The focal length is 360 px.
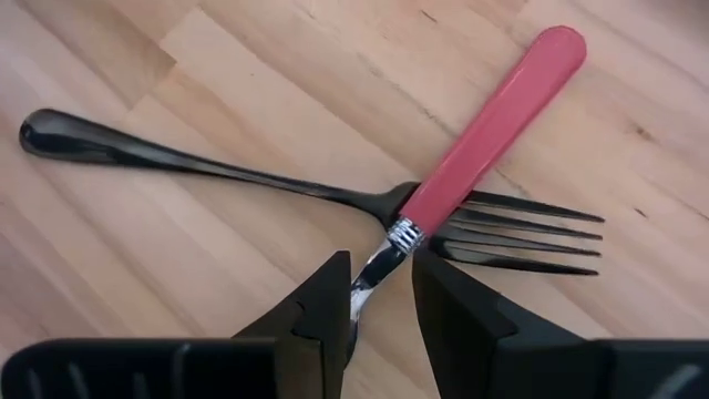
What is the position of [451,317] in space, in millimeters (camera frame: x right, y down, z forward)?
(21, 24, 75)

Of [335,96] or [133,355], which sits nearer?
[133,355]

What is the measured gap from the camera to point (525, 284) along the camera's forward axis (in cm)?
12.3

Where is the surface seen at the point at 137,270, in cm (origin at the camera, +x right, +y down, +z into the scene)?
(-7.7, 2.5, 12.9)

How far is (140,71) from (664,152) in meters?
0.202

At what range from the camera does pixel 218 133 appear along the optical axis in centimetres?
13.7

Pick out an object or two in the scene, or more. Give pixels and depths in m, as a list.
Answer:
- red-handled fork (494,116): 0.127 m
- black fork (222,172): 0.133 m

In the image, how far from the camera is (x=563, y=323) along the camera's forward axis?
0.120m

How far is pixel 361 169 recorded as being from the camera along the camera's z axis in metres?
0.132

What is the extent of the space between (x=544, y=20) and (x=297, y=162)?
4.40 inches

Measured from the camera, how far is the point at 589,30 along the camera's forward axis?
0.138 m

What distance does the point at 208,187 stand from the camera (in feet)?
0.438

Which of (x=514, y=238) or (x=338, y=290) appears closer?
(x=338, y=290)

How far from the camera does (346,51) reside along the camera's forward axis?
0.462 feet

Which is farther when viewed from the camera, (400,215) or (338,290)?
(400,215)

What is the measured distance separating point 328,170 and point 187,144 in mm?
55

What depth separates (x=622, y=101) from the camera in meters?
0.133

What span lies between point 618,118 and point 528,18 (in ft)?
0.168
